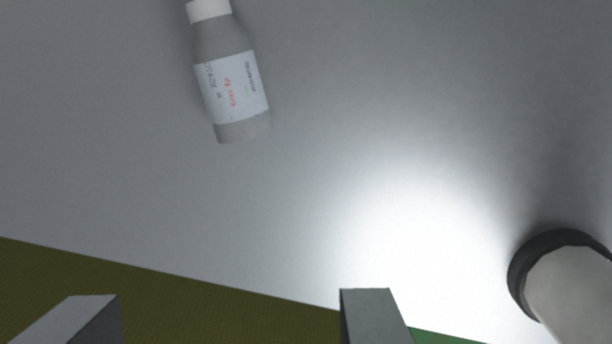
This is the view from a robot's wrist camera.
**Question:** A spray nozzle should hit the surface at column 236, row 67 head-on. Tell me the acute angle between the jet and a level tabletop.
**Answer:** 61°

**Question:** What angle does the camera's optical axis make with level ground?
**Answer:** 72°

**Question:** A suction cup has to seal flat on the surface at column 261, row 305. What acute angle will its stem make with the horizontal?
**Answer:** 0°

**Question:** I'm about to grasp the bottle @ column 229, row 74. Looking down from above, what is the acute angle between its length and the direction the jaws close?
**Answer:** 78°

